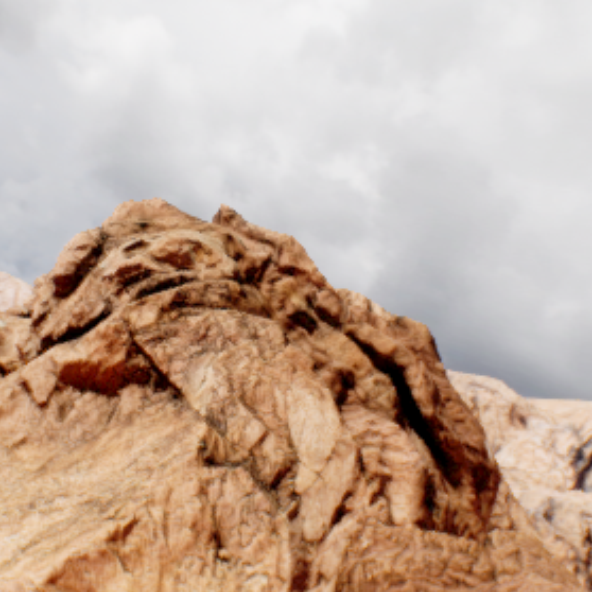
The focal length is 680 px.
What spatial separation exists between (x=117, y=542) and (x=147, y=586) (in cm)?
204

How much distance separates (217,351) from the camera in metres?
35.8

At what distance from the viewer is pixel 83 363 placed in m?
34.3

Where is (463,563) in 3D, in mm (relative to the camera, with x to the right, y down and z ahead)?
(7073, 11632, 32947)

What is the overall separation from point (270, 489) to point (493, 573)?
32.9 ft

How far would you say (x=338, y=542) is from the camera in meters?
34.2

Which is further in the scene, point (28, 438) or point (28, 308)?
point (28, 308)

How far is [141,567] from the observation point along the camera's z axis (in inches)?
1125

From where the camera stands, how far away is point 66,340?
36336 mm

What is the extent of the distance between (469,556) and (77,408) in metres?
19.6

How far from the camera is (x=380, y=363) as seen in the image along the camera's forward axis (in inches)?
1755

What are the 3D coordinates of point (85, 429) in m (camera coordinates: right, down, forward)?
(-10.46, 6.59, 33.48)

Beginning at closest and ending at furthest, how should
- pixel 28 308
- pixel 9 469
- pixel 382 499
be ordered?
pixel 9 469 < pixel 382 499 < pixel 28 308

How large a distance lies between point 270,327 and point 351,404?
690cm

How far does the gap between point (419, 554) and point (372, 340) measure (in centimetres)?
1429

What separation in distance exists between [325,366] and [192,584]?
50.6 feet

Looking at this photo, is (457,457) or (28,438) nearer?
(28,438)

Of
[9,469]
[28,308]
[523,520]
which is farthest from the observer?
[523,520]

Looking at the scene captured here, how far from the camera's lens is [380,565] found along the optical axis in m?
32.2

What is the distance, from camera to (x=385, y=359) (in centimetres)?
4422

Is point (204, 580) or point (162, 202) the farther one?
point (162, 202)

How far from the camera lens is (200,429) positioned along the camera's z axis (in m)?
32.7

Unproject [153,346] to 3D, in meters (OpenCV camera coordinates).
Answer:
(-7.48, 2.67, 34.98)
